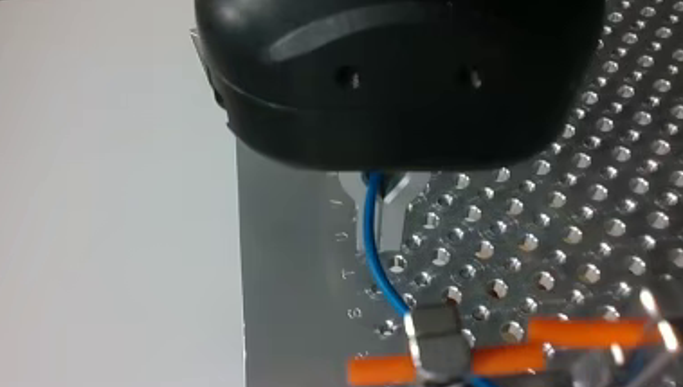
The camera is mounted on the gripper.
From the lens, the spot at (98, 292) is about 270 mm away.
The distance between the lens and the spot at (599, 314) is 226 mm.
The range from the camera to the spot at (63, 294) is 272 mm.
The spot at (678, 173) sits 264 mm from the camera.
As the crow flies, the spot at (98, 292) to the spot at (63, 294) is 18 mm.
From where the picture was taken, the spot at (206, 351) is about 242 mm away.
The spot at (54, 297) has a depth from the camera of 271 mm.
